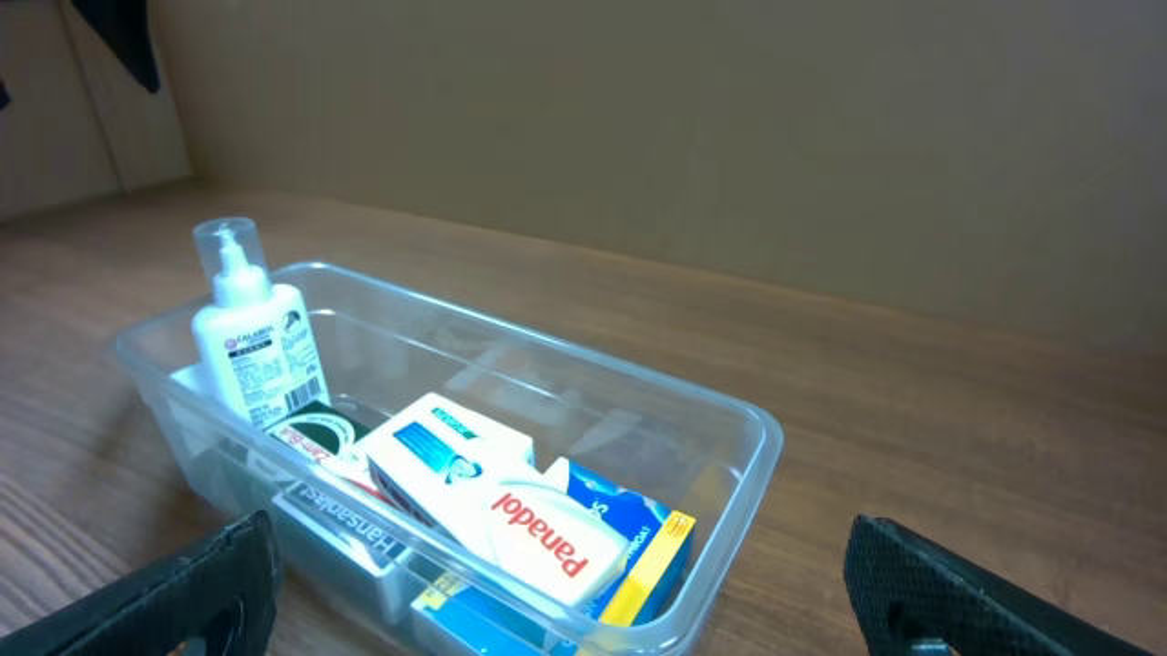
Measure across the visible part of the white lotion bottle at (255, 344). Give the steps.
Actual size ≈ 12.1 cm
Edge pixels: (222, 219), (276, 422)
Size in pixels = √((276 - 222)² + (422 - 219)²) = 210 px
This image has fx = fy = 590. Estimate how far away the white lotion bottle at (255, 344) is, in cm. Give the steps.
Distance = focal length × actual size / size in pixels = 590 × 12.1 / 210 = 34.0 cm
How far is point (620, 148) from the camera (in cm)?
61.5
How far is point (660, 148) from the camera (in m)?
0.60
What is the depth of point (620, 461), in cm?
31.3
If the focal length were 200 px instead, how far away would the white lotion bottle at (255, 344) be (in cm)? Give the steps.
Distance = focal length × actual size / size in pixels = 200 × 12.1 / 210 = 11.5 cm
